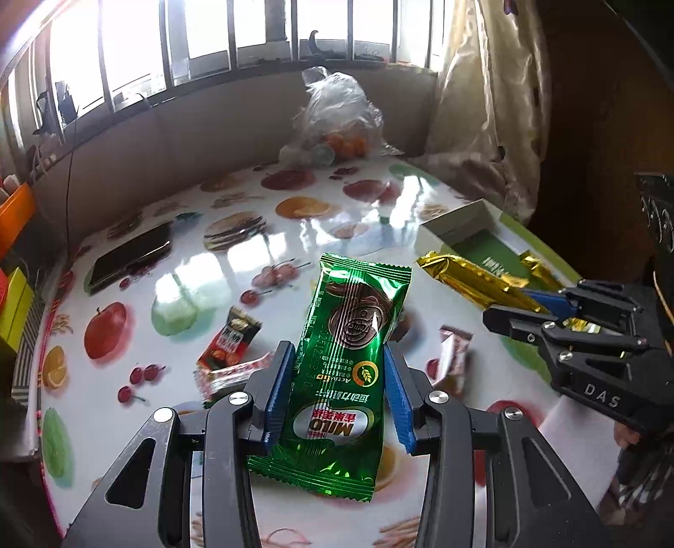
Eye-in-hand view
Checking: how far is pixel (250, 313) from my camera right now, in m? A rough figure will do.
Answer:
Approximately 0.24m.
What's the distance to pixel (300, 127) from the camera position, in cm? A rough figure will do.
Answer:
It's roughly 42cm from the lens.
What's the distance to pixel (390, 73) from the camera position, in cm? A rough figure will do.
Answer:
Looks like 51cm.
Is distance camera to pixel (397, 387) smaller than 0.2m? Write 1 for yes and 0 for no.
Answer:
1
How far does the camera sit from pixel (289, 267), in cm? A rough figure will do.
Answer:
Estimated at 29cm.
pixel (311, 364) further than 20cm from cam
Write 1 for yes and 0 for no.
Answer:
0
